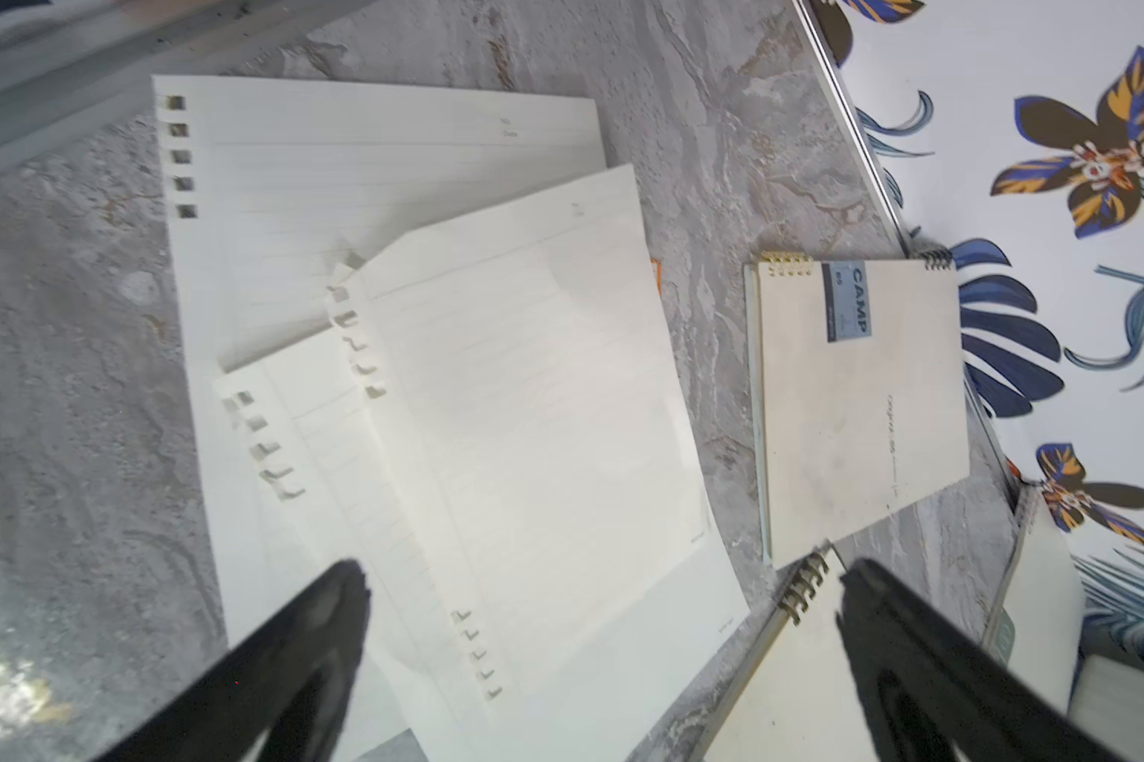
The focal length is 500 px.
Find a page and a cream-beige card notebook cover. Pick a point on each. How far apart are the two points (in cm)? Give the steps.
Page: pixel (532, 416), depth ≈ 24.0 cm
Cream-beige card notebook cover: pixel (855, 333), depth ≈ 37.9 cm
Offset in the image plane ≈ 22.5 cm
Depth offset = 37.9 - 24.0 = 13.9 cm
Total distance = √(offset in the image plane² + depth offset²) = √(22.5² + 13.9²) = 26.4 cm
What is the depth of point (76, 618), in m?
0.166
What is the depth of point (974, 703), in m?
0.067
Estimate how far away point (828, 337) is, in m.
0.363
